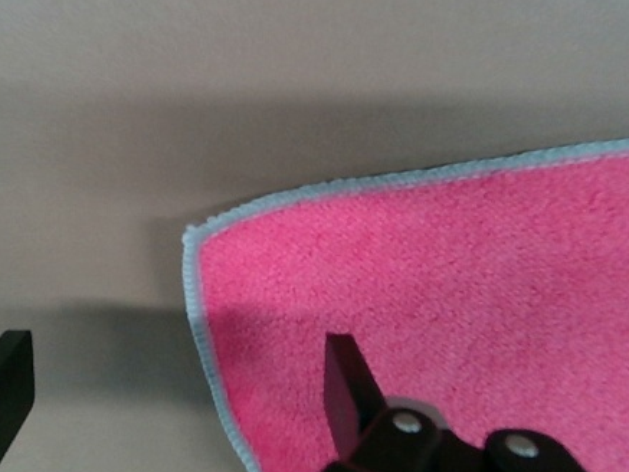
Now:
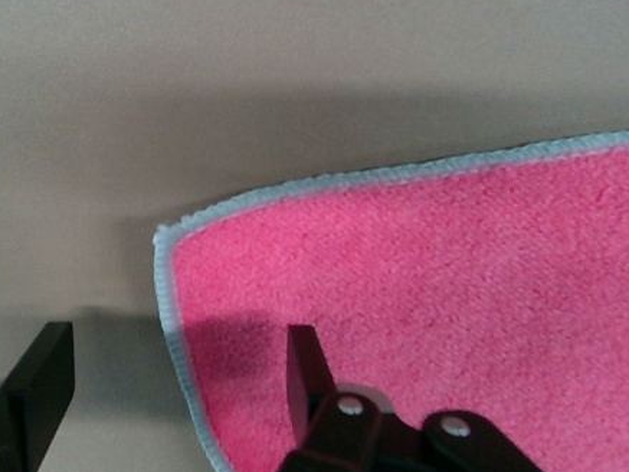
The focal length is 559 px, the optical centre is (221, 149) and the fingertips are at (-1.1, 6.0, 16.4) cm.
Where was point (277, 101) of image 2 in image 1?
[294, 112]
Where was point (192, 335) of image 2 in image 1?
[215, 327]
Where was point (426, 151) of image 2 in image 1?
[432, 158]
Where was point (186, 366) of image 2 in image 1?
[210, 355]
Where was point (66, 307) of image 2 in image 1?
[98, 300]
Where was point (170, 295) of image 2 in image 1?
[196, 290]
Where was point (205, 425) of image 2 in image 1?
[226, 410]
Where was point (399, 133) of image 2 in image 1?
[407, 141]
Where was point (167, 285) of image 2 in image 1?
[194, 281]
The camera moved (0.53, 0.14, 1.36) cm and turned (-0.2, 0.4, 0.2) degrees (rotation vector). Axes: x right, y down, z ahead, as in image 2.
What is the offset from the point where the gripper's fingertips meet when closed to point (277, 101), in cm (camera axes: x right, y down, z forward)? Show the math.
Match in image 1: (294, 112)
Lens distortion: small
Corrected for the turn = (294, 112) rotated by (0.2, -0.4, -0.2) degrees = (290, 110)
Disparity in x = 290 − 277 = 13 px
Pixels from centre = 290 − 221 = 69 px
Depth = (focal length × move right − pixels from centre × move ahead) ÷ disparity = (559 × 0.53 − 69 × 1.36) ÷ 13 = (296.27 − 93.84) ÷ 13 = 202.43 ÷ 13 = 15.6 cm
Right of the camera = (x − centre x) × depth ÷ focal length = (277 − 221) × 15.6 ÷ 559 = 1.6 cm
Down from the camera = (y − centre y) × depth ÷ focal length = (101 − 149) × 15.6 ÷ 559 = -1.3 cm
From the fingertips = (right, down, depth) − fingertips = (1.6, -1.3, 15.6) − (-1.1, 6.0, 16.4) = (2.7, -7.3, -0.8) cm
Between the fingers? no
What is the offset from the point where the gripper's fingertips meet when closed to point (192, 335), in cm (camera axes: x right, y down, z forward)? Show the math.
Match in image 1: (215, 327)
Lens distortion: small
Corrected for the turn = (215, 327) rotated by (0.2, -0.4, -0.2) degrees = (212, 325)
Disparity in x = 212 − 192 = 20 px
Pixels from centre = 212 − 221 = -9 px
Depth = (focal length × move right − pixels from centre × move ahead) ÷ disparity = (559 × 0.53 − (-9) × 1.36) ÷ 20 = (296.27 − (-12.24)) ÷ 20 = 308.51 ÷ 20 = 15.4 cm
Right of the camera = (x − centre x) × depth ÷ focal length = (192 − 221) × 15.4 ÷ 559 = -0.8 cm
Down from the camera = (y − centre y) × depth ÷ focal length = (335 − 149) × 15.4 ÷ 559 = 5.1 cm
From the fingertips = (right, down, depth) − fingertips = (-0.8, 5.1, 15.4) − (-1.1, 6.0, 16.4) = (0.3, -0.9, -1.0) cm
Between the fingers? yes
